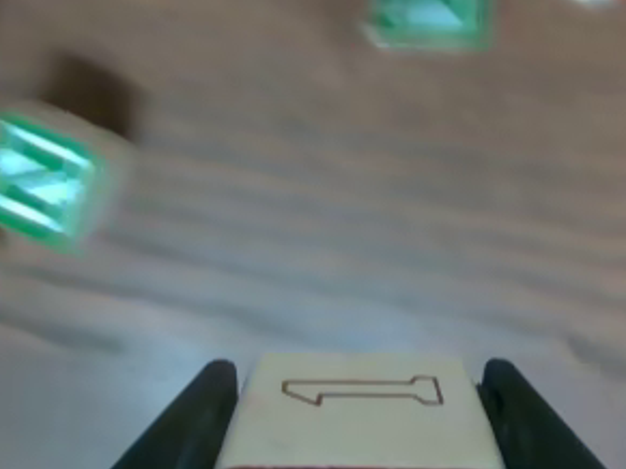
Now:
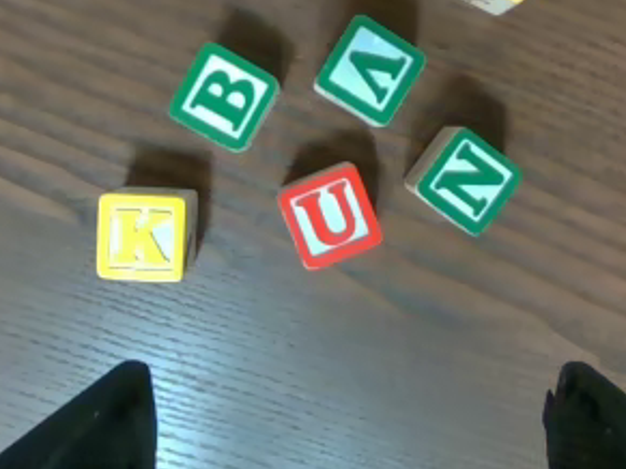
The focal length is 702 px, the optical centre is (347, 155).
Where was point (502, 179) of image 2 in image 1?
[76, 170]
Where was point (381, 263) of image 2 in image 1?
[19, 294]
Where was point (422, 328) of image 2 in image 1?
[91, 361]
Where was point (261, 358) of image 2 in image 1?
out of view
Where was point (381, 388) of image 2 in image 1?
[62, 441]
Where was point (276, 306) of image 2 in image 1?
out of view
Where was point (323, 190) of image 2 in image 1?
out of view
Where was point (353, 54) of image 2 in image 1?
out of view
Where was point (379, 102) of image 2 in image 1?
out of view
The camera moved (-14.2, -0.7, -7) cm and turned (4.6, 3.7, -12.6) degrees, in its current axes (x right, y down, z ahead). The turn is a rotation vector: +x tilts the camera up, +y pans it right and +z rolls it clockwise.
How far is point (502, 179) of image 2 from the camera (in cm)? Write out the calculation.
Match in image 1: (76, 170)
Lens distortion: small
With the camera's turn undone = (76, 170) rotated by (-4.6, -3.7, 12.6) degrees = (19, 161)
Parallax in x = 19 − 502 = -483 px
Pixels from centre = 19 − 347 = -328 px
Depth = (focal length × move right − pixels from centre × move ahead) / parallax = (702 × (-14.2) − (-328) × (-7)) / (-483) = (-9968.4 − 2296) / (-483) = -12264.4 / (-483) = 25.4 cm
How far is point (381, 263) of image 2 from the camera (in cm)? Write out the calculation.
Match in image 1: (19, 294)
Lens distortion: small
With the camera's turn undone = (19, 294) rotated by (-4.6, -3.7, 12.6) degrees = (-74, 275)
Parallax in x = -74 − 381 = -455 px
Pixels from centre = -74 − 347 = -421 px
Depth = (focal length × move right − pixels from centre × move ahead) / parallax = (702 × (-14.2) − (-421) × (-7)) / (-455) = (-9968.4 − 2947) / (-455) = -12915.4 / (-455) = 28.4 cm
